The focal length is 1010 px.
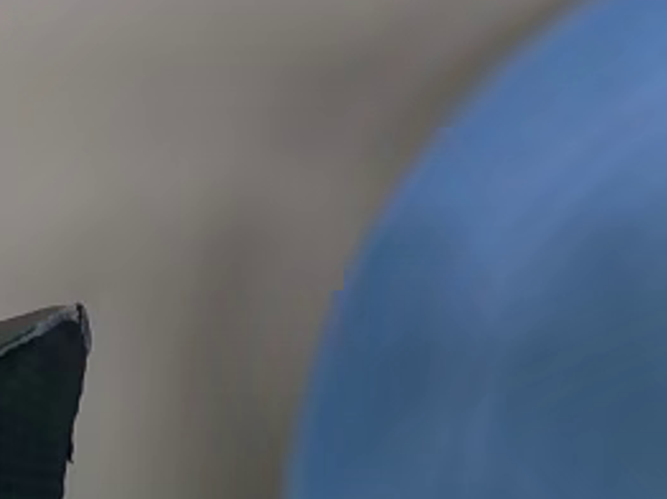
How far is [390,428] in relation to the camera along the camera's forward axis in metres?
0.15

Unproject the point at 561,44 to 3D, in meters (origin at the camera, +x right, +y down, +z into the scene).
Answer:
(0.039, -0.035, 0.171)

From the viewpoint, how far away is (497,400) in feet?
0.51

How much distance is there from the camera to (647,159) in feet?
0.56

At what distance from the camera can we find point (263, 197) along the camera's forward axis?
19.2 centimetres

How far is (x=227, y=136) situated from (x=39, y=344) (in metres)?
0.11

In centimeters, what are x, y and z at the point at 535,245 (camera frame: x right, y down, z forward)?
(3.4, -0.1, 16.7)

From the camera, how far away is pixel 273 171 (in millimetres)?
194

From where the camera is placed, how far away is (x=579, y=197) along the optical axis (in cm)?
16.9

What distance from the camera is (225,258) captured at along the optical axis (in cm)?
18.6

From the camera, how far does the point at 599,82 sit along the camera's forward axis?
0.570 feet

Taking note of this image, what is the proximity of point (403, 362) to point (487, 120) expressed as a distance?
4.4 cm

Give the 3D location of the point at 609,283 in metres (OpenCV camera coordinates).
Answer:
(0.045, 0.006, 0.161)

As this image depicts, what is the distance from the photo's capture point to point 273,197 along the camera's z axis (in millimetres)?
191
